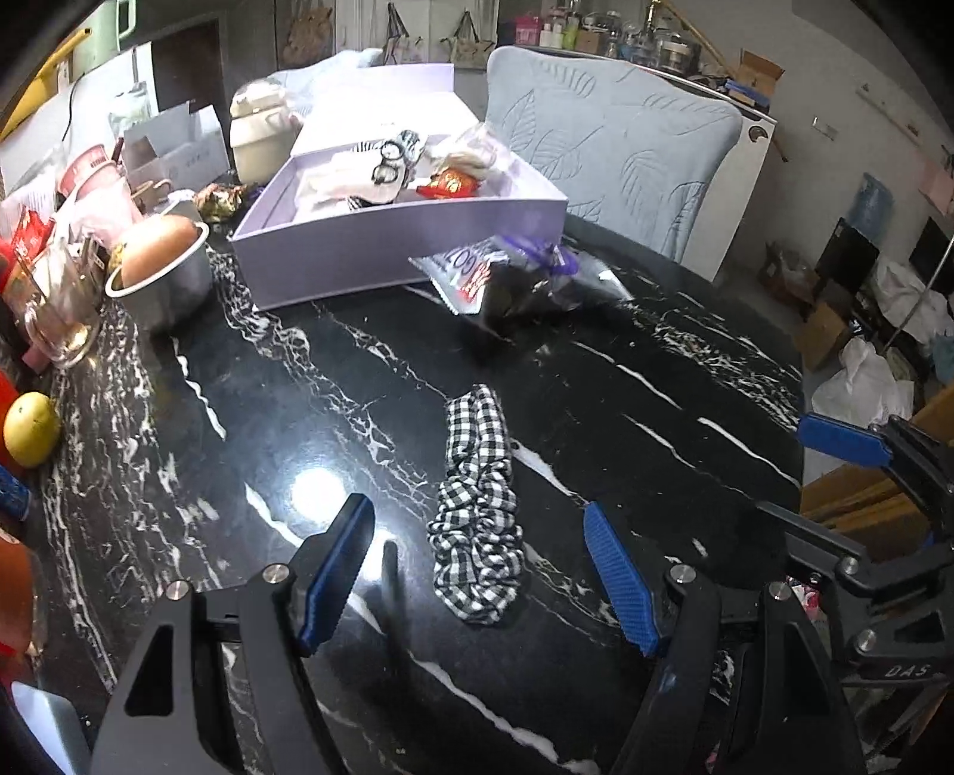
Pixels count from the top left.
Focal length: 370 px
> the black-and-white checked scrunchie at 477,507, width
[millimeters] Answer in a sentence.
The width across the black-and-white checked scrunchie at 477,507 works out to 28 millimeters.
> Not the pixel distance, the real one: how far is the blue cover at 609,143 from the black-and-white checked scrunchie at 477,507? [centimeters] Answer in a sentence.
In the real scene, the blue cover at 609,143 and the black-and-white checked scrunchie at 477,507 are separated by 59.7 centimeters, point to point.
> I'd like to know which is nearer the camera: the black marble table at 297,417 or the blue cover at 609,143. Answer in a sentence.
Comparing how far the black marble table at 297,417 and the blue cover at 609,143 are from the camera, the nearer is the black marble table.
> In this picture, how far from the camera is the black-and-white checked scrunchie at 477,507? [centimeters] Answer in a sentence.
The range from the camera to the black-and-white checked scrunchie at 477,507 is 12.1 centimeters.
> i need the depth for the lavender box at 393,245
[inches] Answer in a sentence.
The distance between the lens and the lavender box at 393,245 is 8.3 inches.
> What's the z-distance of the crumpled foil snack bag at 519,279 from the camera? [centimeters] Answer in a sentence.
The crumpled foil snack bag at 519,279 appears at a camera distance of 19.0 centimeters.
